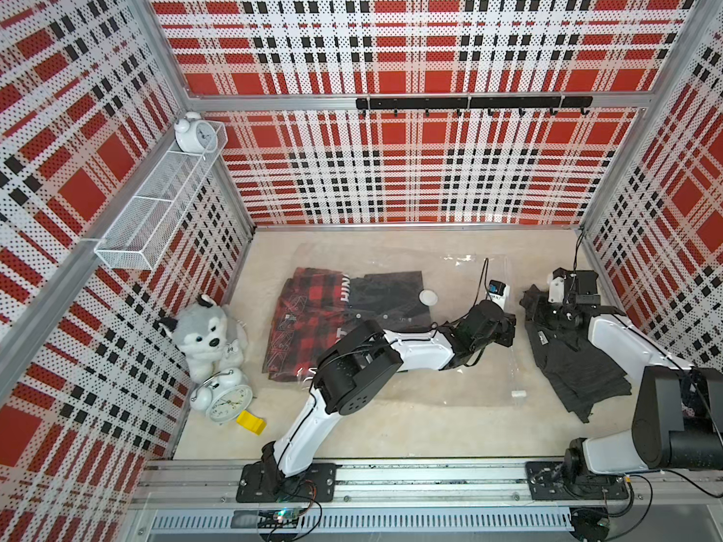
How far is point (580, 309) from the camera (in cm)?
67.3
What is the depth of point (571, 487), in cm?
71.1
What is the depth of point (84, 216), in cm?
63.8
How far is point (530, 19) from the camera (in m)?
0.79
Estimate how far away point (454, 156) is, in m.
1.08
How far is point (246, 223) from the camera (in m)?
1.23
